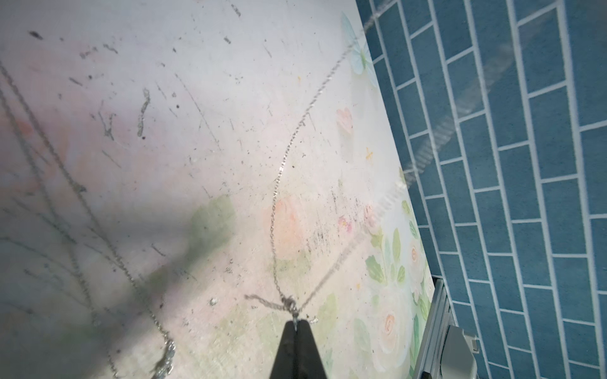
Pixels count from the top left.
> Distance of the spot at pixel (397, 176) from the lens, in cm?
37.5 cm
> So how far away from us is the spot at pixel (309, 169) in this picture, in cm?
21.2 cm
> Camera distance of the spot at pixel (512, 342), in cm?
44.7 cm
